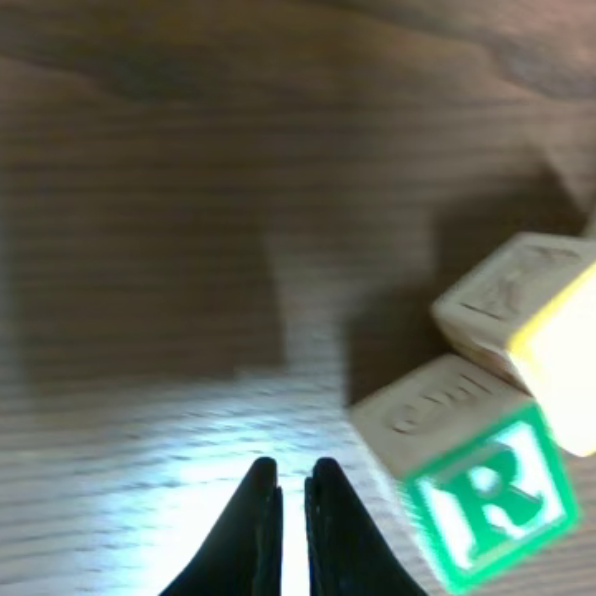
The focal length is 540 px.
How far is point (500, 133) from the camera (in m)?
0.117
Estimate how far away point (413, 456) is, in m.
0.098
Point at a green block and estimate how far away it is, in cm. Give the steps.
Pixel: (490, 502)
Edges: (423, 540), (561, 461)
Size in pixels = √((561 - 423)² + (540 - 461)²) = 159 px
Physical size ≈ 3.0 cm
Depth = focal length · physical size / size in pixels = 540 · 3.0 / 159 = 10.2 cm
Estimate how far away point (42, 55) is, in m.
0.097
